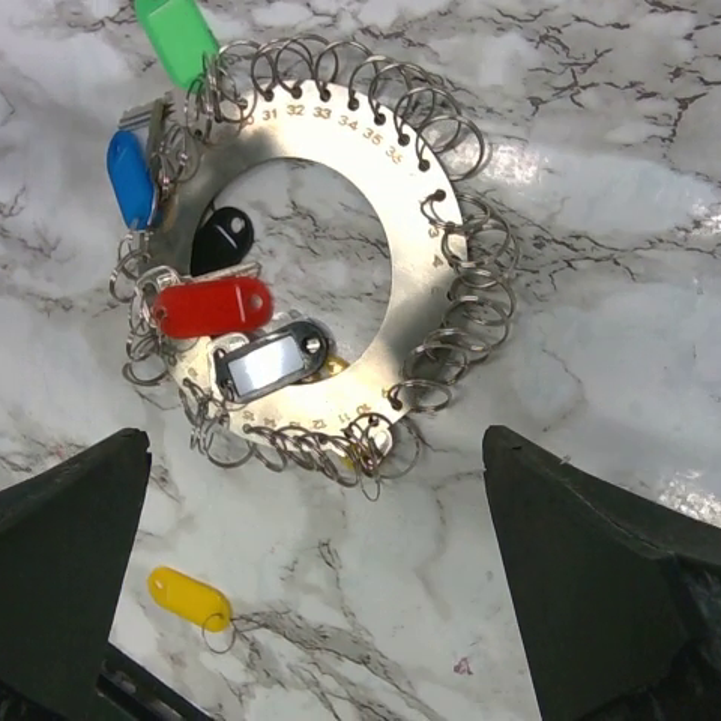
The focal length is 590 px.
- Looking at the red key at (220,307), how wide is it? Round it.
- approx. 0.02 meters
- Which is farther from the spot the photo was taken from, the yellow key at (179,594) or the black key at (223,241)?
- the yellow key
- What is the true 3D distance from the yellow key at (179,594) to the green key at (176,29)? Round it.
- approx. 0.25 meters
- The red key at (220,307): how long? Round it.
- approx. 0.05 meters
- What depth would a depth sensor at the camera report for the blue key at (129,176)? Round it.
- approx. 0.24 meters
